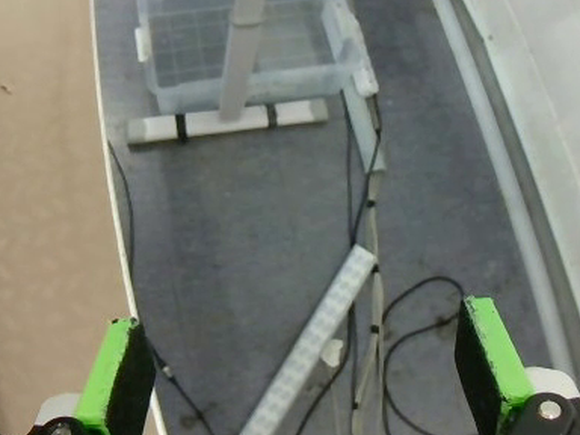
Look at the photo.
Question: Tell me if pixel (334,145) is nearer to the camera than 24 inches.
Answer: Nope

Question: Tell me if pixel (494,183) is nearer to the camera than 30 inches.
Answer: Nope

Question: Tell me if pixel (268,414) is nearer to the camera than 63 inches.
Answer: Yep

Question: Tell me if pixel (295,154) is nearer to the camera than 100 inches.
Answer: Yep

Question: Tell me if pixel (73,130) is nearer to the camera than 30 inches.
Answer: Yep

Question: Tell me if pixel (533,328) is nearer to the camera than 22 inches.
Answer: Nope

